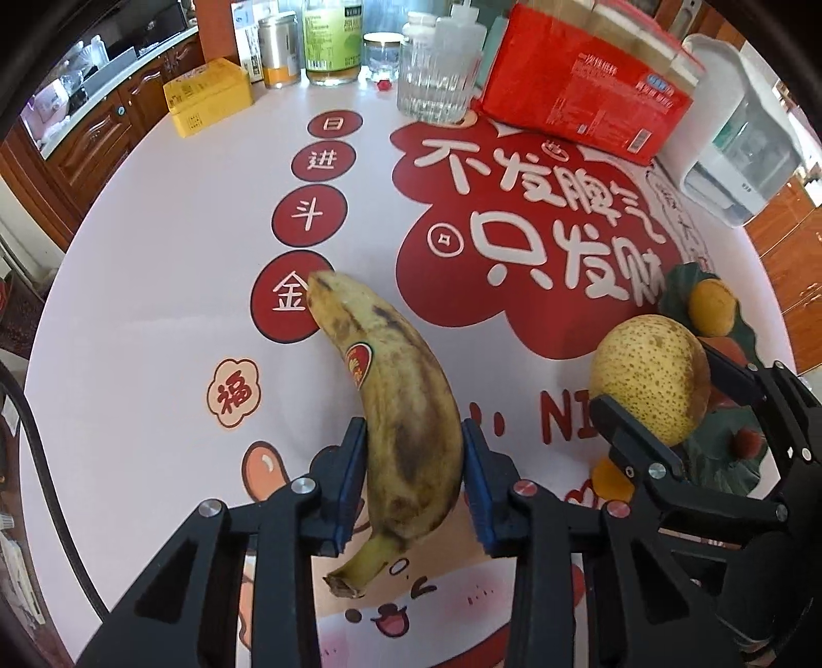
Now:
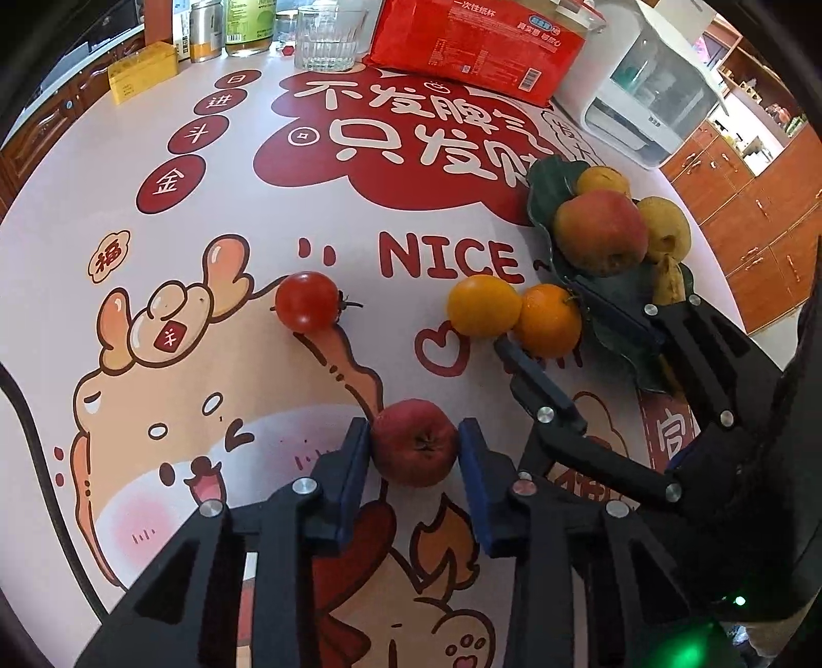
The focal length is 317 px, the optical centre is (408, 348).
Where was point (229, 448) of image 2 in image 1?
[414, 597]
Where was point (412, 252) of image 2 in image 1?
[566, 413]
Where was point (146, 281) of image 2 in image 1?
[300, 441]
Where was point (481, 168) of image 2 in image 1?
[615, 285]
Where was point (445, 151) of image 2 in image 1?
[585, 264]
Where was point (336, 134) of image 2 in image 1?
[480, 240]
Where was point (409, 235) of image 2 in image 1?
[564, 393]
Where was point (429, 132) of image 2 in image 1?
[567, 233]
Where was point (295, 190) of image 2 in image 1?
[454, 333]
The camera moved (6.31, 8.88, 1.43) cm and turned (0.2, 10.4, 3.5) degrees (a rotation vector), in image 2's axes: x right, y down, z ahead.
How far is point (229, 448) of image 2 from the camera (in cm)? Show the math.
In image 1: (414, 597)
Lens distortion: too large to triangulate
Estimated depth: about 11.3 cm
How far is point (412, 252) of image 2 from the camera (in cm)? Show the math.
In image 1: (566, 413)
Lens distortion: too large to triangulate
Estimated depth: about 17.2 cm
